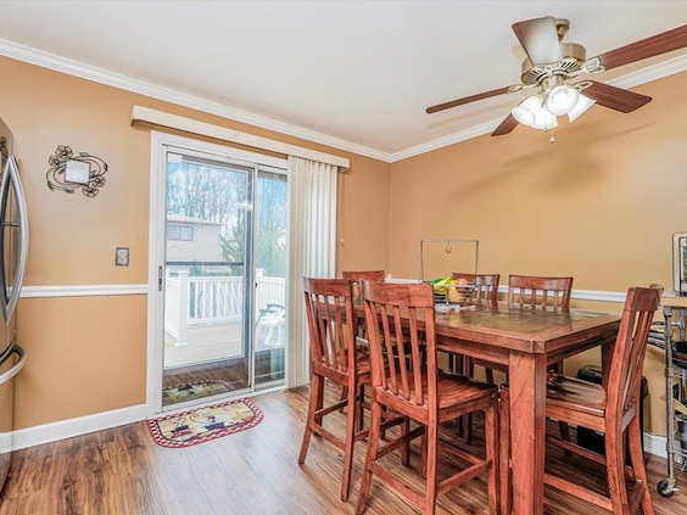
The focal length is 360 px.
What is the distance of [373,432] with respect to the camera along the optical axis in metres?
1.70

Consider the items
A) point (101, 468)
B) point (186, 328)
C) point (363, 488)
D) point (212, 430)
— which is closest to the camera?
point (363, 488)

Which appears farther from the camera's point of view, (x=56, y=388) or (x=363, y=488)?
(x=56, y=388)

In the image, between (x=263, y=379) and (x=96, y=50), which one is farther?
(x=263, y=379)

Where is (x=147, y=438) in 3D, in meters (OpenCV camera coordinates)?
(-1.31, 1.21, 2.38)

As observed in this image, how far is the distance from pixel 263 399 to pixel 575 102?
9.95 feet

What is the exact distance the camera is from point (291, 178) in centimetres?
343

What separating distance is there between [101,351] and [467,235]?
3.23 meters

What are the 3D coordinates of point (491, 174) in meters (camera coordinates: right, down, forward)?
(1.38, -0.77, 3.32)

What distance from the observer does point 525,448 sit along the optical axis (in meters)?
1.40

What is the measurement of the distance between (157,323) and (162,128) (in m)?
1.51

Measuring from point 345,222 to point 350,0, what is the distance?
7.68 feet

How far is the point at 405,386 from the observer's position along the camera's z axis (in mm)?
1598

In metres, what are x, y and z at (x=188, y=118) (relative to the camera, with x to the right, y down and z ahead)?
(-1.25, -1.12, 2.86)

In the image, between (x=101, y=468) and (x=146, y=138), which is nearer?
(x=101, y=468)

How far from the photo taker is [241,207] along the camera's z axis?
127 inches

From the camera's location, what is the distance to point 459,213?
3.60 meters

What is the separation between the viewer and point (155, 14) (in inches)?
75.8

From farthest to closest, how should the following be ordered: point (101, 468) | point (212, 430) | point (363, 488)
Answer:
point (212, 430) > point (101, 468) > point (363, 488)

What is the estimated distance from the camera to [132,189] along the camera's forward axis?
8.71ft

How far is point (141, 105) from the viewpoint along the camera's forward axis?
2.70 metres

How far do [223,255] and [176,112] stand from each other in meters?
1.20

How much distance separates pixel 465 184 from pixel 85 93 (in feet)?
10.6
